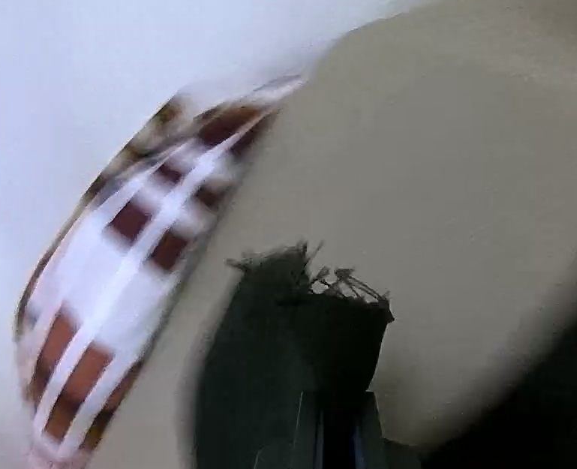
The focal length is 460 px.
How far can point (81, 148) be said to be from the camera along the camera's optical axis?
1.763ft

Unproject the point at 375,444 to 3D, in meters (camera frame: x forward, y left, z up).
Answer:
(0.088, -0.018, -0.044)

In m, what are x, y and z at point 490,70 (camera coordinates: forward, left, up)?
(0.229, -0.109, 0.094)

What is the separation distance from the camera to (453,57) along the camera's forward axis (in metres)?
0.263

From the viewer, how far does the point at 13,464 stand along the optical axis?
0.753 metres

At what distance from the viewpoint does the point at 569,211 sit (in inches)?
6.05

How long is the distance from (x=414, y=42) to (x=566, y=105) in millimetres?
160

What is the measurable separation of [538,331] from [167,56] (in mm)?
502

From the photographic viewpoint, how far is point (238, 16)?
506 millimetres

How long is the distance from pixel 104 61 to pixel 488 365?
1.708 feet

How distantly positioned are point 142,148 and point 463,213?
0.409 metres

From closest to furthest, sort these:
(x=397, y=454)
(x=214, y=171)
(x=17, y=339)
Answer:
(x=397, y=454), (x=214, y=171), (x=17, y=339)

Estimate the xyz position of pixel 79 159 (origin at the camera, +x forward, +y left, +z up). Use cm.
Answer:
(54.4, 26.8, 10.0)

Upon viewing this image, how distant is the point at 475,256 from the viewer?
18.3 cm

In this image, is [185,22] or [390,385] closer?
[390,385]

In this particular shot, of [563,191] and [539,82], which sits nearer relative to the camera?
[563,191]

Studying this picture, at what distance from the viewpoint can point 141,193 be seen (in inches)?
18.02

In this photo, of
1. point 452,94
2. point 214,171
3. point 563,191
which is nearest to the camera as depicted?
point 563,191

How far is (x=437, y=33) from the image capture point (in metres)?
0.292

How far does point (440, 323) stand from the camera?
18.2 cm

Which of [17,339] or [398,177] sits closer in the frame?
[398,177]

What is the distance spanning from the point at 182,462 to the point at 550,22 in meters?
0.377

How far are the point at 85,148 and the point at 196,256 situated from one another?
0.227 metres
